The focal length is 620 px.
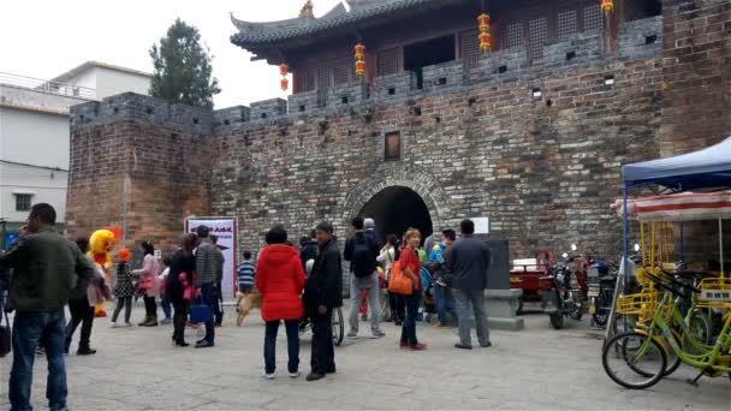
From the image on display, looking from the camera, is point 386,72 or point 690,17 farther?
point 386,72

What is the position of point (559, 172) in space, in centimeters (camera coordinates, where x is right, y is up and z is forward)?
(340, 58, 1086)

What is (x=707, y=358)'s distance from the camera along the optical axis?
4371 mm

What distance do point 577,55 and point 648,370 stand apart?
7647mm

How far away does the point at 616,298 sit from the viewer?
5543 mm

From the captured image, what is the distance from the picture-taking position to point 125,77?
3067cm

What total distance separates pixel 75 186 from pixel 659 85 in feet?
42.3

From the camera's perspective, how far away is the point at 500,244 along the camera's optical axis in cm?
825

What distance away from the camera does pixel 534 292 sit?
9.54 meters

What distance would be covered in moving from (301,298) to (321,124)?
8993mm

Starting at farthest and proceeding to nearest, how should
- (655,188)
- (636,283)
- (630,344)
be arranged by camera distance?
(655,188), (636,283), (630,344)

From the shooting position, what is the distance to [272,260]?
5051 millimetres

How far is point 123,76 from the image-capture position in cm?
3062

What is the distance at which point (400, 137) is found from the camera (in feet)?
42.0

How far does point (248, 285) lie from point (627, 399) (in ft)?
20.4

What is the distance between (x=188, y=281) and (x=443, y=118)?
22.7ft

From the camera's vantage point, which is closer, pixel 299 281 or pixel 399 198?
pixel 299 281

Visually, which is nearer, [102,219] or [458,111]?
[458,111]

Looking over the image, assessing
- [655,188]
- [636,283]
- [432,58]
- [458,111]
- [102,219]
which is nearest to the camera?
[636,283]

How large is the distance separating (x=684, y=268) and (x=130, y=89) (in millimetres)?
29265

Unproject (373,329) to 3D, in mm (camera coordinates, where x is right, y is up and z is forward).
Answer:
(91, -1455, 7246)

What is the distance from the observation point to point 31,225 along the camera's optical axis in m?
4.24

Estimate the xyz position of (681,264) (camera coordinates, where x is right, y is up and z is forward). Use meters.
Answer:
(3.25, -0.61, 6.37)
